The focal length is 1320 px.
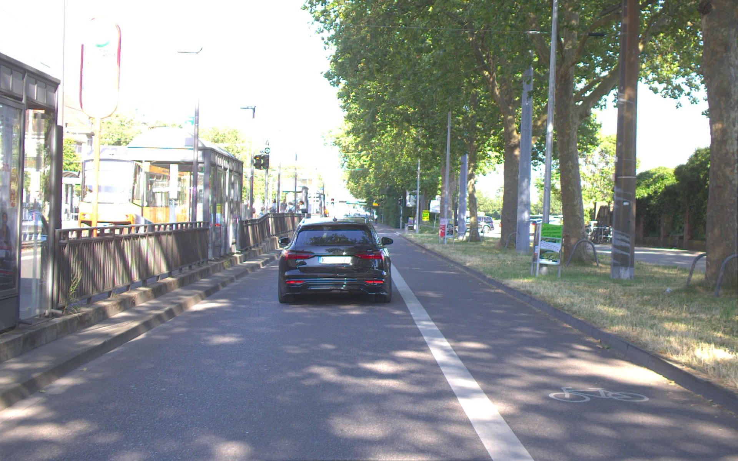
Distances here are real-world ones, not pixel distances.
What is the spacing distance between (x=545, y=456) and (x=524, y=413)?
176 centimetres

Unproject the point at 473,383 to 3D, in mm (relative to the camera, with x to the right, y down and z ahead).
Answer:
(951, 1389, 11687)

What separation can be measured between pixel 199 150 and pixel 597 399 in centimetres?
1964

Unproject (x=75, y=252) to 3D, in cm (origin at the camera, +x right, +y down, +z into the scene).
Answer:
(-328, 30, 1481)

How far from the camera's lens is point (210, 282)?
24.9 meters

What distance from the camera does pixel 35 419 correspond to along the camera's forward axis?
375 inches

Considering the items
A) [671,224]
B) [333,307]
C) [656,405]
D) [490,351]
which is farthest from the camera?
[671,224]

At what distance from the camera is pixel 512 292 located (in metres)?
24.9

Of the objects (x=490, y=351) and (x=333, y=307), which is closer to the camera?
(x=490, y=351)

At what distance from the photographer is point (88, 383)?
11.5m

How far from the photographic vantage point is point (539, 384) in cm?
1157

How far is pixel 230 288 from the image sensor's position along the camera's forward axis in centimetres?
2567

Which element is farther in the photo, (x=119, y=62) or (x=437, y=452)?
(x=119, y=62)

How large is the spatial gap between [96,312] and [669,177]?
5192cm

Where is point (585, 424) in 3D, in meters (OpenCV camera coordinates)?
(1.56, 1.40, 9.37)

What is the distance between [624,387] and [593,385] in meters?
0.29

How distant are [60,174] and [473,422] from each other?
6395 mm

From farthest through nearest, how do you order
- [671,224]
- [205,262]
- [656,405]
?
[671,224] > [205,262] > [656,405]

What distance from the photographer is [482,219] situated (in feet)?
224

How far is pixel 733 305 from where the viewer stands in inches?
779

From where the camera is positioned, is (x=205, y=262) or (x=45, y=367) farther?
(x=205, y=262)

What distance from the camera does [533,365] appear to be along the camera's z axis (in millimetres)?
13048

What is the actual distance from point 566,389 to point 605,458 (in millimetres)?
3239
